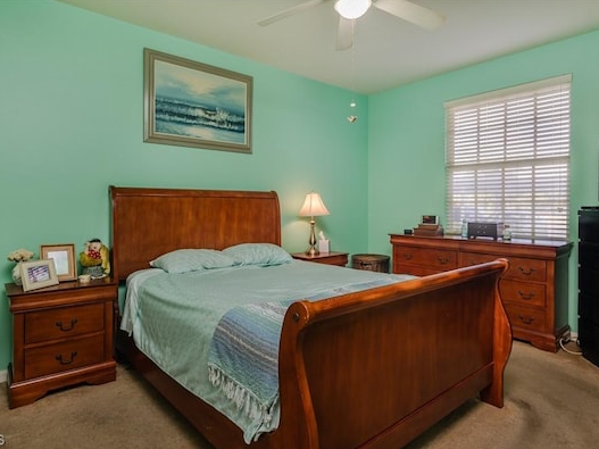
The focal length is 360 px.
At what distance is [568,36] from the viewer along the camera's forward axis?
3.18 meters

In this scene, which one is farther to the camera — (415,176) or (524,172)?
(415,176)

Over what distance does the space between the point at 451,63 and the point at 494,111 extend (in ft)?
2.20

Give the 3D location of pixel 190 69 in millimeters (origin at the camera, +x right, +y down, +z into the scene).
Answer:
(-970, -1372, 3218)

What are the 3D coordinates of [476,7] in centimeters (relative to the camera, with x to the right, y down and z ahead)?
(130, -159, 268)

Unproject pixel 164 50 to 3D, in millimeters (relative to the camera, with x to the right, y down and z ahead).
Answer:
(-1153, -1481, 3085)

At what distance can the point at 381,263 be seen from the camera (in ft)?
14.0

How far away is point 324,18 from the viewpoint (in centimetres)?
282

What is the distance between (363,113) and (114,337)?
3829mm

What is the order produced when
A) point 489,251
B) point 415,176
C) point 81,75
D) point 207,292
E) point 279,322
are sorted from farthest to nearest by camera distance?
point 415,176
point 489,251
point 81,75
point 207,292
point 279,322

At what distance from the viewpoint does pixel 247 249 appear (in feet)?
10.5

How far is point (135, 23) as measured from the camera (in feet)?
9.56

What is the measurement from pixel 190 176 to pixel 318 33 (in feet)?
5.45

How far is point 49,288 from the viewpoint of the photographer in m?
2.25

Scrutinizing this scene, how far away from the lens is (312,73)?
4.01m

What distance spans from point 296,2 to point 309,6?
638mm

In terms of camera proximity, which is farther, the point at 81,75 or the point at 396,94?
the point at 396,94

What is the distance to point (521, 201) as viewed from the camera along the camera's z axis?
11.8 feet

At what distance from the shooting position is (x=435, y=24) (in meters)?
2.17

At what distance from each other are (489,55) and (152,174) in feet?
11.0

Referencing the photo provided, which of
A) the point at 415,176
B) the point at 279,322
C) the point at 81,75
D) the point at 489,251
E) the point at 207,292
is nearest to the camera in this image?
the point at 279,322

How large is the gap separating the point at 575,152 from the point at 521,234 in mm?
855

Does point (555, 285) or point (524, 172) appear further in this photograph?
point (524, 172)
